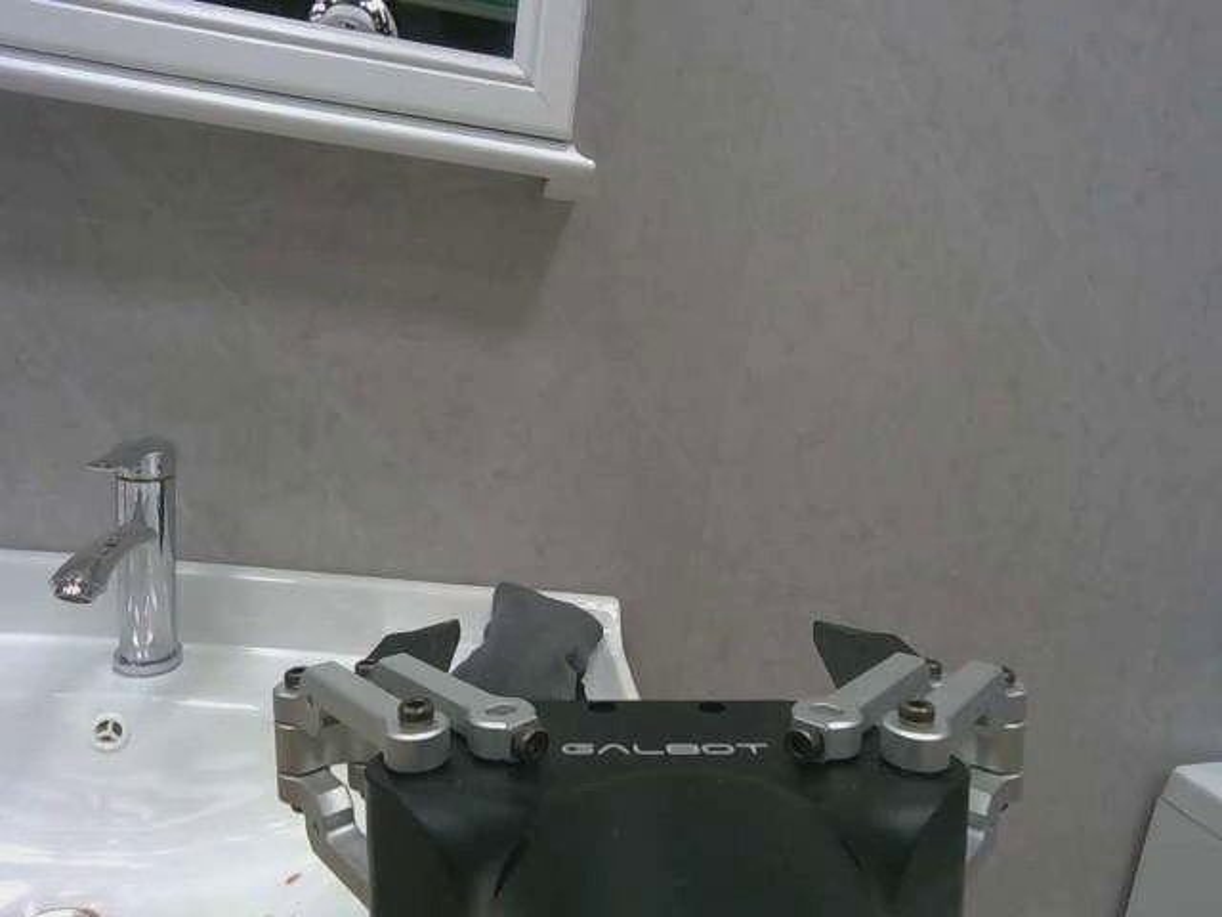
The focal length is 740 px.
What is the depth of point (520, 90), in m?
0.503
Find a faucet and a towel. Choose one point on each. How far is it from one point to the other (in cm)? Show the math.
Faucet: at (132, 575), depth ≈ 55.7 cm
Towel: at (520, 640), depth ≈ 56.2 cm
Gap across the image ≈ 29.8 cm
Depth gap = 56.2 − 55.7 = 0.5 cm
Total distance = √(gap across the image² + depth gap²) = √(29.8² + 0.5²) = 29.8 cm
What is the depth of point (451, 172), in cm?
60.4
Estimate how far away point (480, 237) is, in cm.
61.8
